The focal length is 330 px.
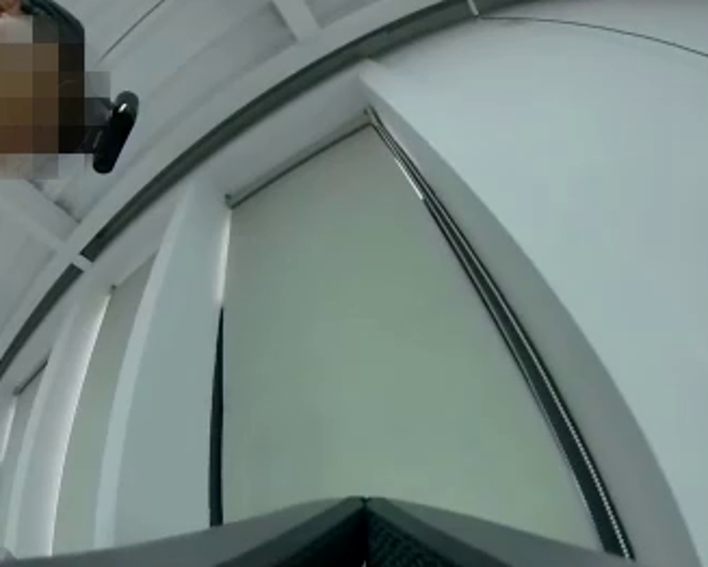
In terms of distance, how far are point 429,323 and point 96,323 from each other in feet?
5.423

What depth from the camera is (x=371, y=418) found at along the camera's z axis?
0.601 m

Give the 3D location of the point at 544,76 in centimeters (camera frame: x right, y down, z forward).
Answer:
(41.5, -48.2, 63.3)

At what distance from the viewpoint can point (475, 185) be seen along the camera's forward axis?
49.9cm

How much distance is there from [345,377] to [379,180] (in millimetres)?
659

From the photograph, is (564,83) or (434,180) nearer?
(564,83)

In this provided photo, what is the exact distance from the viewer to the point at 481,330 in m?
0.607

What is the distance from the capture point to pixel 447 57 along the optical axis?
3.064ft

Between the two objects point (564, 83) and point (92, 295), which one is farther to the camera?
point (92, 295)

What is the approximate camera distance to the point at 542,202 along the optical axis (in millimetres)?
418

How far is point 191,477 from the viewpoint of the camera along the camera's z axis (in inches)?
24.02

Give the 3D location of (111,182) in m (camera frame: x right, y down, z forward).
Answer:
(-1.288, -0.578, 1.554)

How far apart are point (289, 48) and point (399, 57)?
43.2 cm

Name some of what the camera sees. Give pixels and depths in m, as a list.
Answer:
- blind (362,360): 0.689 m

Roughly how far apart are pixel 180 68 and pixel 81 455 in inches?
64.22

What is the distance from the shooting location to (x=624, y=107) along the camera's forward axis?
46.6 centimetres

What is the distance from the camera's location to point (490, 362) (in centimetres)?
56.0

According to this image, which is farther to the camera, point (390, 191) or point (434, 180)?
point (390, 191)
